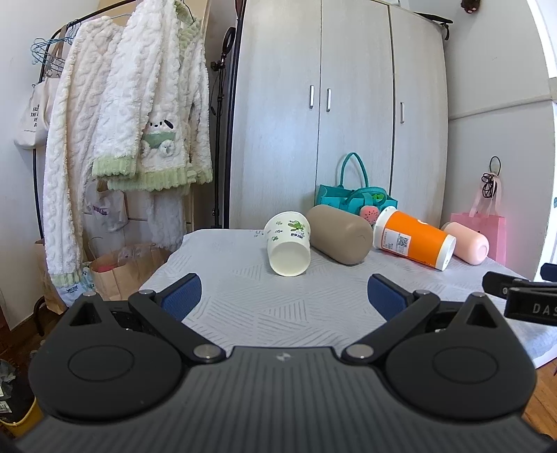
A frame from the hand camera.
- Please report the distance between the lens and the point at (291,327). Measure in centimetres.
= 21.9
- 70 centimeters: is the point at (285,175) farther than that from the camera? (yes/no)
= Yes.
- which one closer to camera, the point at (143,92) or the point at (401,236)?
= point at (401,236)
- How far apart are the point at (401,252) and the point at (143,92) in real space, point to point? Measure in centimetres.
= 67.4
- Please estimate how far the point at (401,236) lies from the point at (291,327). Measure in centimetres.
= 26.4
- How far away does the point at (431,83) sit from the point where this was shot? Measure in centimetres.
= 101.2
